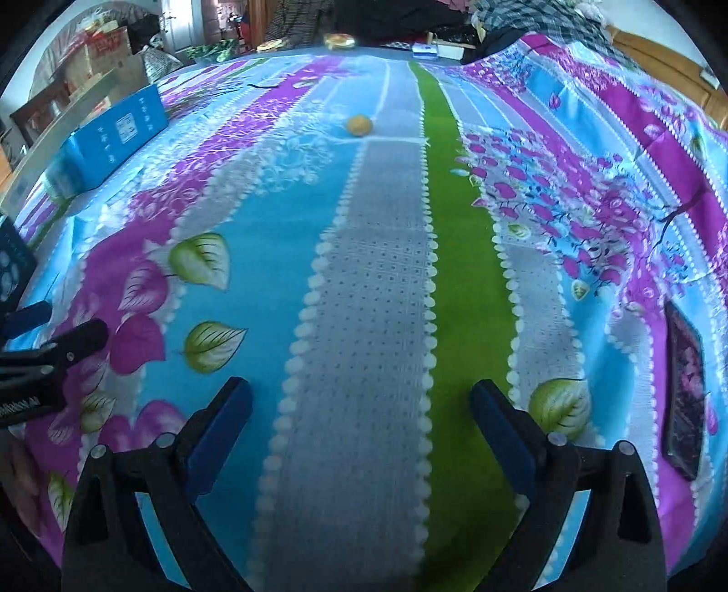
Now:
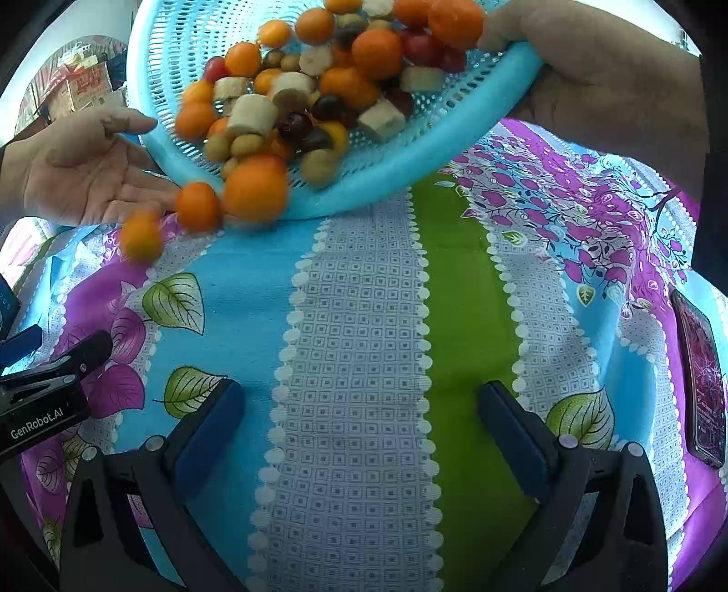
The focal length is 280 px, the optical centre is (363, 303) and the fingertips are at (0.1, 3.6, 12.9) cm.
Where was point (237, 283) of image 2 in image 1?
[261, 247]
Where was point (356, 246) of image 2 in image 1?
[373, 222]
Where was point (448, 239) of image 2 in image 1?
[458, 225]
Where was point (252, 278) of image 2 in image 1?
[276, 243]
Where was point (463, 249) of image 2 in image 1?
[470, 236]
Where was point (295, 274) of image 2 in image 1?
[318, 244]
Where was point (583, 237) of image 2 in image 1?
[585, 237]
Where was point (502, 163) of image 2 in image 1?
[517, 157]
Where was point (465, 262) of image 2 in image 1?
[471, 248]
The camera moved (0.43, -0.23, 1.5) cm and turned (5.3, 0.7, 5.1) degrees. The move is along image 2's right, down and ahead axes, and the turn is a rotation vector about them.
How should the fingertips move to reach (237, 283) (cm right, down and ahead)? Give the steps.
Match in image 1: (261, 247)
Lens distortion: too large to triangulate
Depth ~ 13.7 cm
Right of the camera ~ -6.7 cm
Down from the camera ~ -1.1 cm
From the fingertips = (right, down, depth) - fingertips = (-6.7, -1.1, 13.7) - (0.1, 3.6, 12.9) = (-6.8, -4.7, 0.8) cm
Between the fingers? no
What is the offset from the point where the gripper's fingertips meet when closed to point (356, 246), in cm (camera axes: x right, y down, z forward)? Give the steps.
Match in image 1: (373, 222)
Lens distortion: small
Without the rotation = (373, 222) rotated by (-5.3, -0.7, -5.1) degrees = (363, 249)
Disparity in x = 363 - 356 = 7 px, too small to triangulate
Depth ~ 15.6 cm
Right of the camera = (x - centre x) * depth / focal length = (356 - 363) * 15.6 / 280 = -0.4 cm
Down from the camera = (y - centre y) * depth / focal length = (246 - 303) * 15.6 / 280 = -3.2 cm
From the fingertips = (right, down, depth) - fingertips = (-0.4, -3.2, 15.6) - (0.1, 3.6, 12.9) = (-0.5, -6.8, 2.7) cm
Between the fingers? no
